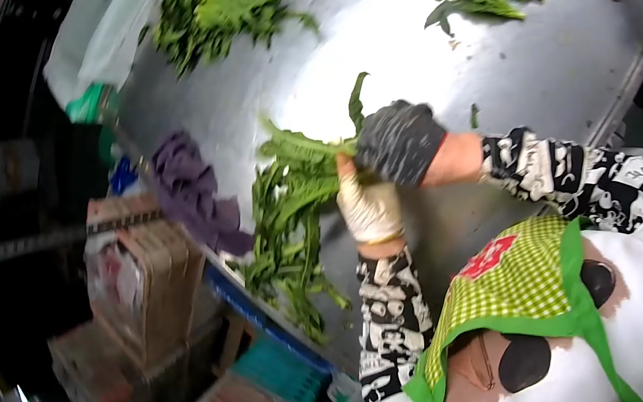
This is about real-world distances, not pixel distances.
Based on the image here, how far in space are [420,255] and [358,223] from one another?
0.774 feet

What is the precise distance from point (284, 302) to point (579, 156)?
556mm

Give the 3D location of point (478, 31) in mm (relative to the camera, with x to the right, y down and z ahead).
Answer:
(247, -283, 409)

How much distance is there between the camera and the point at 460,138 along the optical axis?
1.009 ft

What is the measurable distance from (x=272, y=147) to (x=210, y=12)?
353 millimetres

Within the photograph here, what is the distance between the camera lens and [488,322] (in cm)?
20.8

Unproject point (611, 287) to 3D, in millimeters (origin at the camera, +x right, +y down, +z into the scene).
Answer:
(198, 66, 142)

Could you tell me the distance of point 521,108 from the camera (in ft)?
1.315

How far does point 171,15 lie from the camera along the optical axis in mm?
515

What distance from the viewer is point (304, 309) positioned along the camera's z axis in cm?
57.9

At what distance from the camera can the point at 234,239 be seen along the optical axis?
0.624m

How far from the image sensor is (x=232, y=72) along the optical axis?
22.54 inches

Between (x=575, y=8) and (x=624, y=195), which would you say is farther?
(x=575, y=8)

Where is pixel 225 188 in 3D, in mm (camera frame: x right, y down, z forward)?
(-198, -24, 617)

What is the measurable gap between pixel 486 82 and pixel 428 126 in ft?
0.704

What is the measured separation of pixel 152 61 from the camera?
0.622m

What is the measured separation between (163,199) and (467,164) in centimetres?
58.2

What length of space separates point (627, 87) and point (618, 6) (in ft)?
0.565

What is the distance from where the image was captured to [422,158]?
0.301 m
